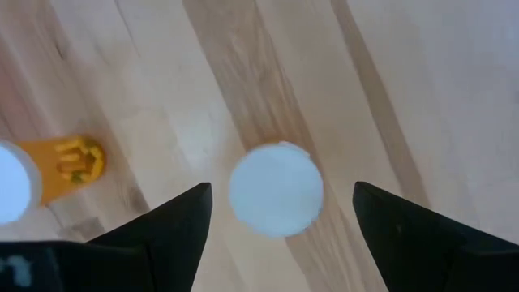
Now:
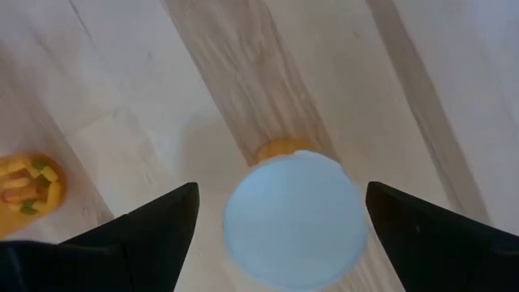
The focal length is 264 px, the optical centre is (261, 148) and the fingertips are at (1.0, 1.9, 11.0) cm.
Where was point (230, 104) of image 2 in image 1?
[238, 108]
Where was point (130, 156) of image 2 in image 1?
[159, 145]
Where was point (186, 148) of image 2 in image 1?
[202, 140]
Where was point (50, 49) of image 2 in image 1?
[106, 56]
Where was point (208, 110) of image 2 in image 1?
[221, 112]
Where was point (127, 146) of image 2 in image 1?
[158, 136]
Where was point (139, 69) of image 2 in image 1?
[172, 78]
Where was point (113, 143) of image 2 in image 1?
[147, 133]
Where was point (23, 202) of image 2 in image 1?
[73, 173]
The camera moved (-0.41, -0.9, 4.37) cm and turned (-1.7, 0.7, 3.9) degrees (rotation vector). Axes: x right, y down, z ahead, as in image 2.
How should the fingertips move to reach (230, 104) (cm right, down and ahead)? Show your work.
Same point in image 1: (238, 108)
Lens distortion: small
Corrected for the turn = (238, 108) rotated by (1.7, -0.7, -3.9) degrees = (232, 102)
Parallax in x = 232 - 230 = 2 px, too small to triangulate
Depth ~ 14.0 cm
Right of the camera = (x - centre x) * depth / focal length = (230 - 261) * 14.0 / 264 = -1.6 cm
Down from the camera = (y - centre y) * depth / focal length = (104 - 148) * 14.0 / 264 = -2.3 cm
Offset = (right, down, depth) - fingertips = (-1.6, -2.3, 14.0) - (1.0, 1.9, 11.0) = (-2.6, -4.2, 3.0) cm
Between the fingers? no
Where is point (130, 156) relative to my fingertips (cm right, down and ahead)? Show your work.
Same point in image 1: (159, 145)
Lens distortion: small
Corrected for the turn = (159, 145) rotated by (1.7, -0.7, -3.9) degrees = (155, 144)
Parallax in x = 155 - 130 = 25 px
Pixels from centre = 155 - 261 = -106 px
Depth = (focal length * move right - pixels from centre * move ahead) / parallax = (264 * (-0.41) - (-106) * 4.37) / 25 = (-108.24 - (-463.22)) / 25 = 354.98 / 25 = 14.2 cm
Right of the camera = (x - centre x) * depth / focal length = (130 - 261) * 14.2 / 264 = -7.0 cm
Down from the camera = (y - centre y) * depth / focal length = (156 - 148) * 14.2 / 264 = 0.4 cm
Offset = (right, down, depth) - fingertips = (-7.0, 0.4, 14.2) - (1.0, 1.9, 11.0) = (-8.0, -1.5, 3.2) cm
Between the fingers? no
